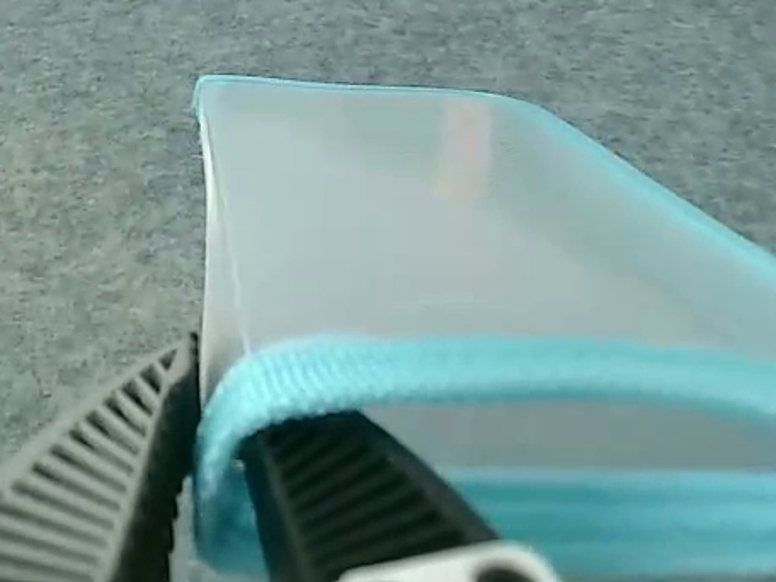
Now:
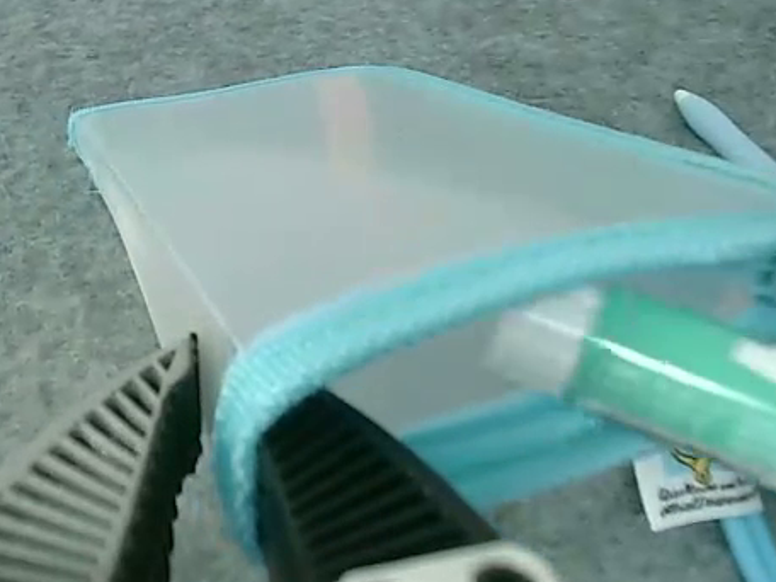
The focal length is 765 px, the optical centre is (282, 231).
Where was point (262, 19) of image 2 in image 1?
[580, 31]
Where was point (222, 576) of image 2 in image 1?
hidden
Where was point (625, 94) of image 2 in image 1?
out of view
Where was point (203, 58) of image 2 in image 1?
[511, 58]
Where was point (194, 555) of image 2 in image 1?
hidden
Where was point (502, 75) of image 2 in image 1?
out of view
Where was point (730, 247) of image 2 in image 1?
moved
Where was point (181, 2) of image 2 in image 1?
out of view
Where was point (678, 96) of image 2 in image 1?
out of view
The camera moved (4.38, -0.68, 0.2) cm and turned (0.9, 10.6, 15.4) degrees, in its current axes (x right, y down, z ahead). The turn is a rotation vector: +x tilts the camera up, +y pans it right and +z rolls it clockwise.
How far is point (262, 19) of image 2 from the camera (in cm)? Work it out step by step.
Same point in image 1: (580, 31)
Lens distortion: small
With the camera's turn undone = (580, 31) rotated by (-0.9, -10.6, -15.4) degrees = (369, 2)
Disparity in x = 369 − 262 = 107 px
Pixels from centre = 369 − 282 = 87 px
Depth = (focal length × move right − pixels from centre × move ahead) / disparity = (765 × 4.38 − 87 × 0.2) / 107 = (3350.7 − 17.4) / 107 = 3333.3 / 107 = 31.2 cm
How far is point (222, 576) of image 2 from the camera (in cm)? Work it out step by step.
Same point in image 1: hidden, so can't triangulate
Depth by eye ≈ 18.2 cm
